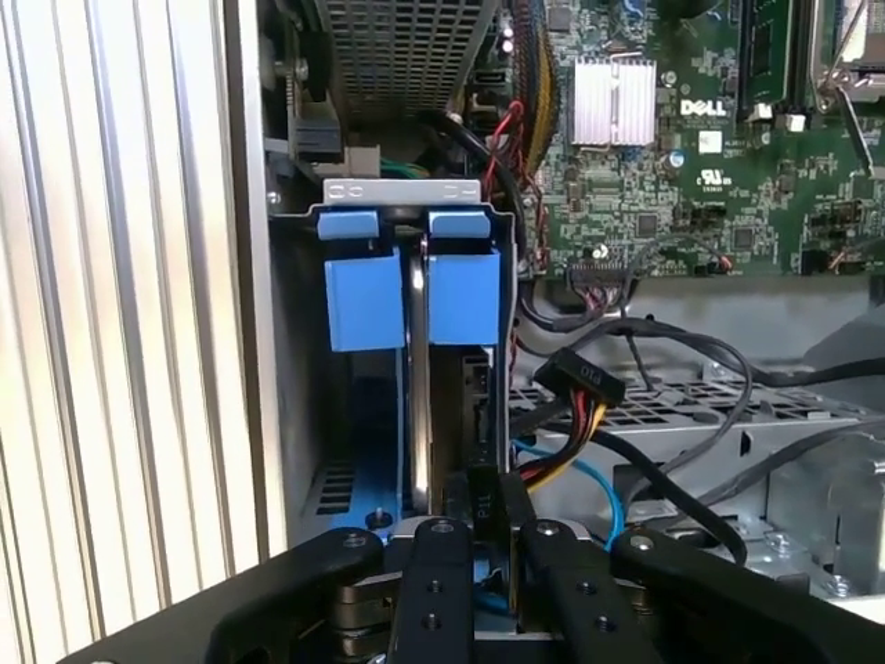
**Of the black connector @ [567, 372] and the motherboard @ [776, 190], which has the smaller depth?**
The black connector sits closer.

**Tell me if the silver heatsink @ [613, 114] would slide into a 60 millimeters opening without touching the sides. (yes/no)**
yes

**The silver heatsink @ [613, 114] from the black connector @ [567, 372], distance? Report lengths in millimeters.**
Roughly 188 millimeters.

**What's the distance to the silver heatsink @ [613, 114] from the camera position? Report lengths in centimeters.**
28.9 centimeters.

